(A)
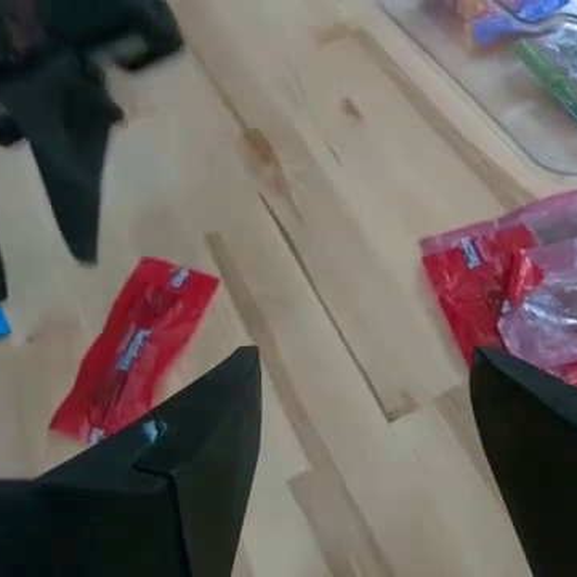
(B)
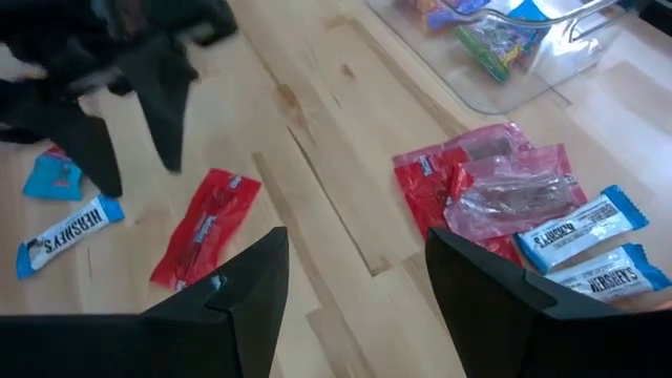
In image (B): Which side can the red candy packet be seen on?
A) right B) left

B) left

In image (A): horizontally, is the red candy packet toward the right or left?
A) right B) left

B) left

